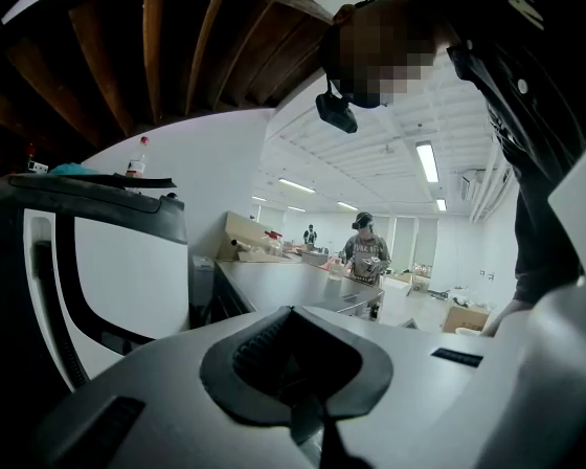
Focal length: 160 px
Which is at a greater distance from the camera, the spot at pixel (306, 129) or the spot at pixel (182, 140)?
spot at pixel (306, 129)
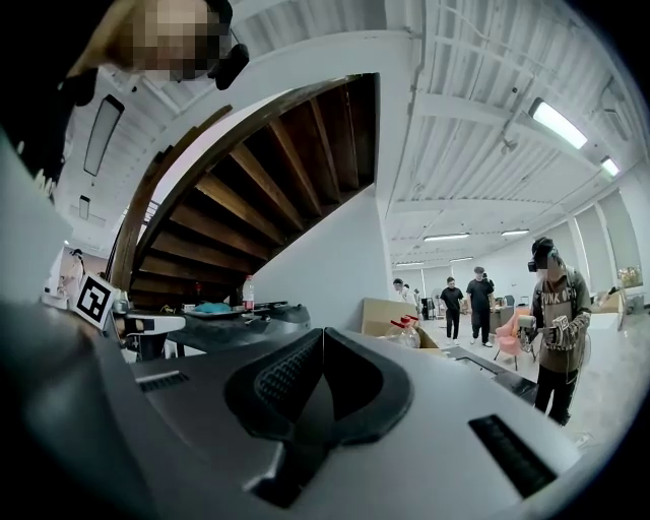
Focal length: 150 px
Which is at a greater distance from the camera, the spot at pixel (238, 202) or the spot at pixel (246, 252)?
spot at pixel (246, 252)
